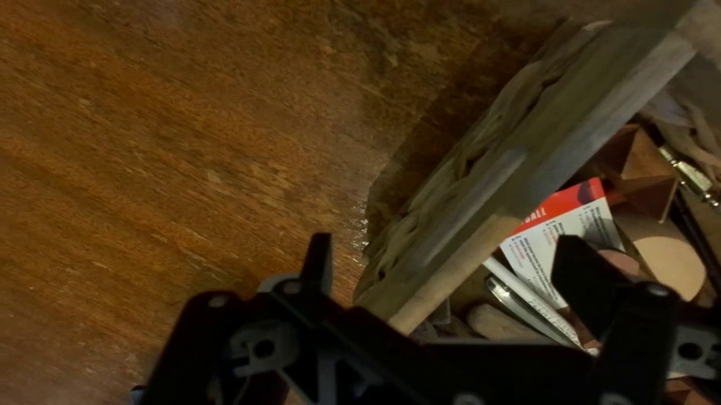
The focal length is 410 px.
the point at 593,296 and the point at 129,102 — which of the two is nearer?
the point at 593,296

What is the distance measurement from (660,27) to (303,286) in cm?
12.8

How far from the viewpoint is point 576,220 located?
9.55 inches

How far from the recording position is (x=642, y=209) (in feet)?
0.725

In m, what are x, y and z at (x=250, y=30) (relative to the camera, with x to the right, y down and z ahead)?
(-0.066, -0.103, 0.243)

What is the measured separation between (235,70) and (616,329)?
0.237m

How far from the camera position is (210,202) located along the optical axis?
0.290 metres

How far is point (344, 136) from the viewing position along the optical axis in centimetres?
26.0

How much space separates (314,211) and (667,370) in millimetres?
225

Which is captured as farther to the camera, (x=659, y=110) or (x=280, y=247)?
(x=280, y=247)

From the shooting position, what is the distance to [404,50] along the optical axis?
0.237 metres

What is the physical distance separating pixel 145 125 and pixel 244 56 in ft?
0.281

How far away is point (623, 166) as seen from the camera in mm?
209

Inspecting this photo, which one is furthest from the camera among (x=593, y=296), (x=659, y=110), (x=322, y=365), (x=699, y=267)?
(x=699, y=267)

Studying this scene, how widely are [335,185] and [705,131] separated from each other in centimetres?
19.2

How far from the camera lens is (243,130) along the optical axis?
0.267m

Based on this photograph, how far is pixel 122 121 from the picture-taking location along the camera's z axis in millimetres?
275

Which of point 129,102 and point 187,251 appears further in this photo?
point 187,251

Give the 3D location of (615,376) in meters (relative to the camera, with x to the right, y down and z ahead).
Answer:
(0.046, 0.031, 0.075)

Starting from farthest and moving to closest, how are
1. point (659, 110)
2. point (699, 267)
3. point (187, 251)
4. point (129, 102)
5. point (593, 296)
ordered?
1. point (187, 251)
2. point (129, 102)
3. point (699, 267)
4. point (659, 110)
5. point (593, 296)

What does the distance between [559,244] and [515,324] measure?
139 mm

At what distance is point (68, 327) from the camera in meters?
0.357

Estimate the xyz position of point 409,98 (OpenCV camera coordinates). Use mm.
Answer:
(27, -63, 246)
